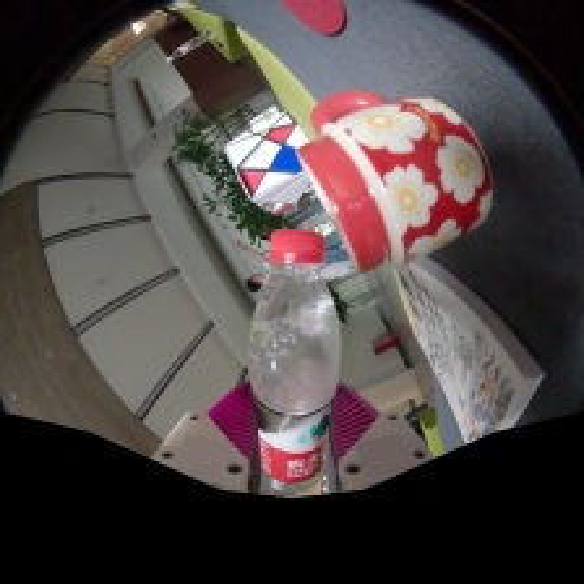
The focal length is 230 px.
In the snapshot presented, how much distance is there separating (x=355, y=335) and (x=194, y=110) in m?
6.278

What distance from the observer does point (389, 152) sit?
0.231 feet

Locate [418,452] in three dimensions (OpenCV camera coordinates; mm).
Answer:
(52, 67, 64)

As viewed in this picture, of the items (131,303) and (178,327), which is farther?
(178,327)

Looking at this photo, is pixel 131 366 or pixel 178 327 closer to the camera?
pixel 131 366

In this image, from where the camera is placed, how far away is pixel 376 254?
0.098 m

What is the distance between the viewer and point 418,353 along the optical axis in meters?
2.839

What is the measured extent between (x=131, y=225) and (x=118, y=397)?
110.25 inches

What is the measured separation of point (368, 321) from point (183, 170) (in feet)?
21.688

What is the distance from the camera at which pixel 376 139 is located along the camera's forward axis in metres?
0.072

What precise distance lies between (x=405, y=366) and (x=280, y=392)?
484.7 cm

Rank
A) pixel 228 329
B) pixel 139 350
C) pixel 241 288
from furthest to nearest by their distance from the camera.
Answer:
pixel 241 288 → pixel 228 329 → pixel 139 350

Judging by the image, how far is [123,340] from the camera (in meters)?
2.218

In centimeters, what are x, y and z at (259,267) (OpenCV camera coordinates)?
(-101.5, -73.5, 693.8)

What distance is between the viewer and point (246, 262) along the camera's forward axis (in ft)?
22.160

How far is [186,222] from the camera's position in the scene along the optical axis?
4.612m

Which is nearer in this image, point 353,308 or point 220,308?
point 220,308

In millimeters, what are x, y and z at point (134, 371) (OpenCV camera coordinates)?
(-1944, 987, 2159)

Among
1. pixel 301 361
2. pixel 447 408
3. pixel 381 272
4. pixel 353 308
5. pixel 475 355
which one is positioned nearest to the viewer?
pixel 301 361

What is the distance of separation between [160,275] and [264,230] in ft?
6.271

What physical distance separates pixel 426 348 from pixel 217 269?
17.041 feet

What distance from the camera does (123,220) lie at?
9.356 ft

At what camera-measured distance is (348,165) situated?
7.9 centimetres
